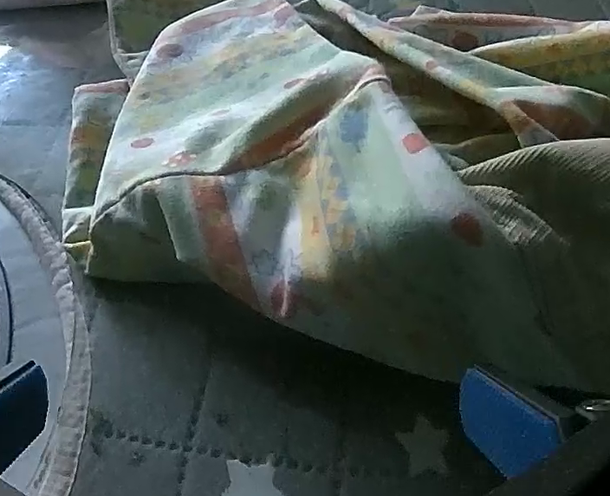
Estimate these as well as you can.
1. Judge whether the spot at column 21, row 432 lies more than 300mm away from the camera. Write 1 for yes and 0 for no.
0
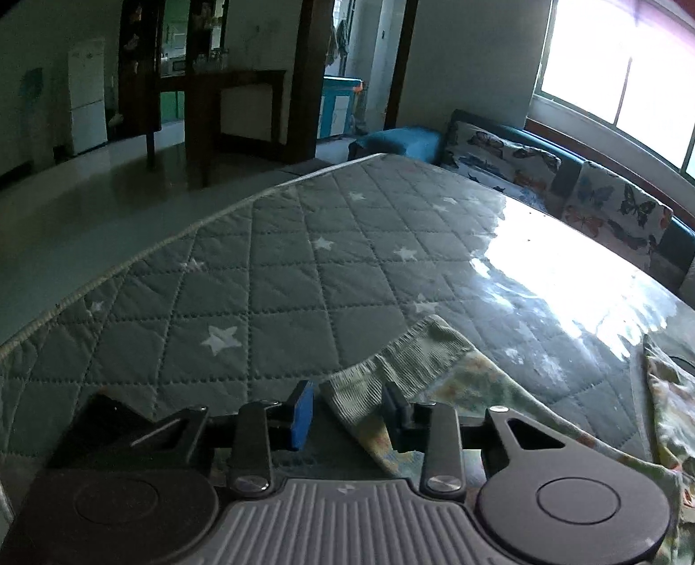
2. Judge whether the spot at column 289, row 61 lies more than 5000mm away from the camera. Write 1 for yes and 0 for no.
0
